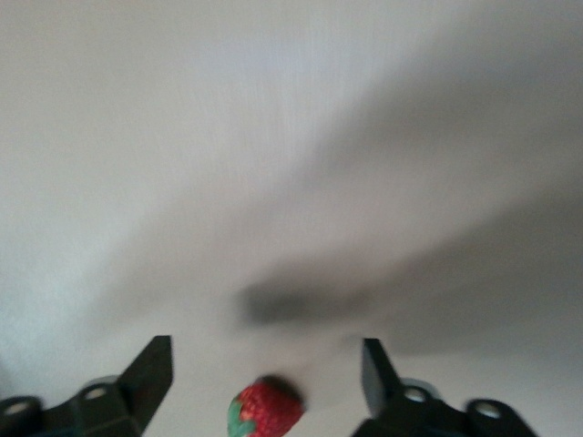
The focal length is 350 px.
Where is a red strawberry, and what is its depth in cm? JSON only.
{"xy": [266, 410], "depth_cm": 18.3}
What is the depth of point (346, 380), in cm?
18.5
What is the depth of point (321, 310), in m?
0.18
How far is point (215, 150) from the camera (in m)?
0.17
